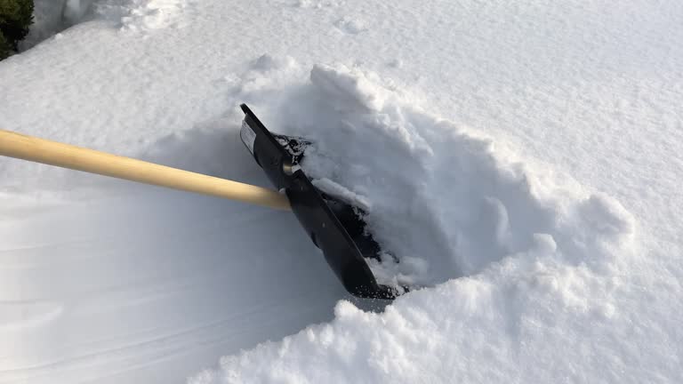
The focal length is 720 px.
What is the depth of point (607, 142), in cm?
138.9
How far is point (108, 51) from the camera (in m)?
1.79
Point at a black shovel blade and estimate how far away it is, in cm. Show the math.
Position in the image: (313, 209)
Opposite edges: (240, 106), (379, 298)
Span in pixels = sqrt((379 - 240)^2 + (298 - 106)^2) = 237 px
True span: about 43.0 cm
Distance = focal length * true span / span in pixels = 720 * 43.0 / 237 = 130.6 cm
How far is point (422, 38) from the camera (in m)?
1.76
